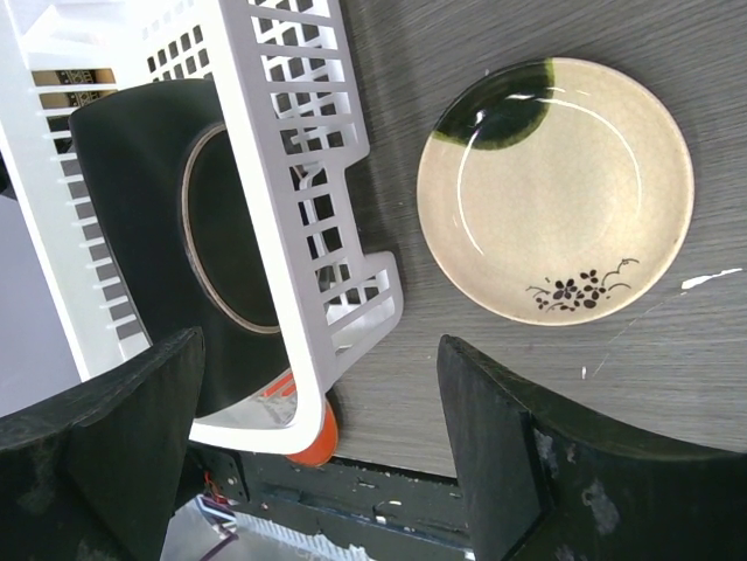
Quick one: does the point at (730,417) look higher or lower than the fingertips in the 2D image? lower
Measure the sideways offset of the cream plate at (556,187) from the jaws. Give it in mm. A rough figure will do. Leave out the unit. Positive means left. -135
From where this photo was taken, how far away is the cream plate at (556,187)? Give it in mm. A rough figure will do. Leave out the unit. 291
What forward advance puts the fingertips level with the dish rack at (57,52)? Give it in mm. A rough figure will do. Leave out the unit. 357
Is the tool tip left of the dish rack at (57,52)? no
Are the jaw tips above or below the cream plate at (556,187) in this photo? below
